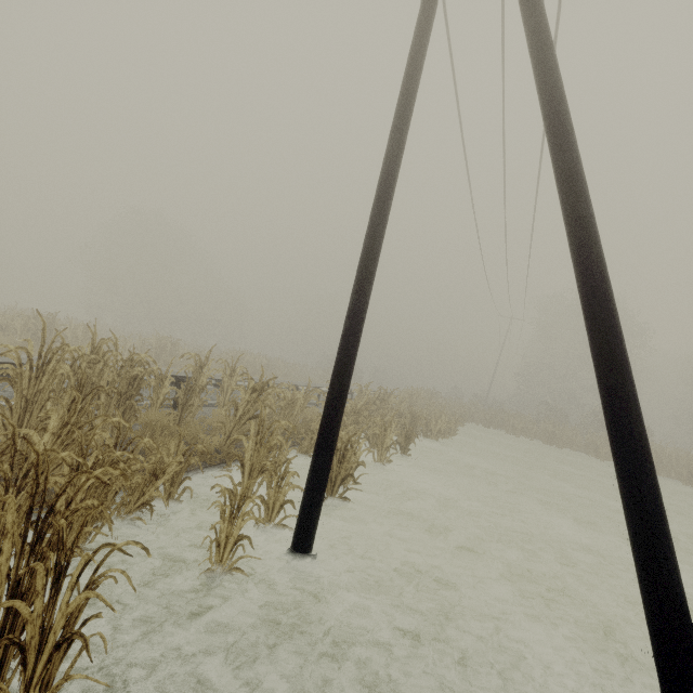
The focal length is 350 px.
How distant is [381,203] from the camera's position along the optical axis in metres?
4.61

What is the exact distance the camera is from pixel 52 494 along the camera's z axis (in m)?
4.39

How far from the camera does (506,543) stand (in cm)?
750

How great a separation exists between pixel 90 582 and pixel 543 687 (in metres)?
4.54

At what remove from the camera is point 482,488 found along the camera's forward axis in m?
11.5

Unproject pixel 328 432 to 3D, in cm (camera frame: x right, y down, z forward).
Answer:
(-23, 111, 446)

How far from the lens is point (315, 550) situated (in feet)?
17.6

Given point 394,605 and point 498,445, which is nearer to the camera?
point 394,605

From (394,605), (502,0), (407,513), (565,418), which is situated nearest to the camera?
(394,605)

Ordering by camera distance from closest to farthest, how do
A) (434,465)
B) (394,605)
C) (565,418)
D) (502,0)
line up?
(394,605) → (502,0) → (434,465) → (565,418)

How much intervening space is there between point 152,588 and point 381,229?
5.01 metres

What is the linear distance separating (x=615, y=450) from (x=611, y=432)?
0.15 meters

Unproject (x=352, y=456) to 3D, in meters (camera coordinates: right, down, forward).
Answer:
(0.12, 2.30, 7.26)

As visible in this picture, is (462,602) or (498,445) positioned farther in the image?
(498,445)

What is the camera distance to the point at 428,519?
25.8 feet

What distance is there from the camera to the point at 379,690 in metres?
3.21

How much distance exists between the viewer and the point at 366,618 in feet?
13.5

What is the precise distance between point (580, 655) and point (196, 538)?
5.21m

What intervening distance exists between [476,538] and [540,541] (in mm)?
1882

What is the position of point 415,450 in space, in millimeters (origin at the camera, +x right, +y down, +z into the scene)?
(3051, 4637, 15375)

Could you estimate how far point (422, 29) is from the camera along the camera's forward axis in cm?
473
